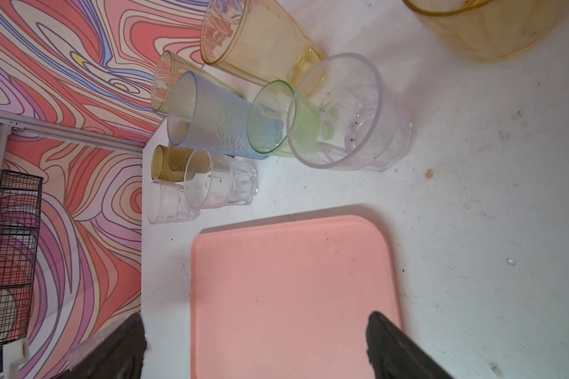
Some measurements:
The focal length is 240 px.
**How much reach is still needed along the approach axis to get level with the pink tray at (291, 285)? Tell me briefly.**
Roughly 6.3 in ahead of the tips.

**Is the gripper more to the left than the pink tray is? Yes or no?**
Yes.

**how should u move the fingers to reach the amber tumbler at (254, 41) (side, height, depth)
Tell me briefly.**
About 0.3 in right, 3.9 in up and 7.6 in forward.

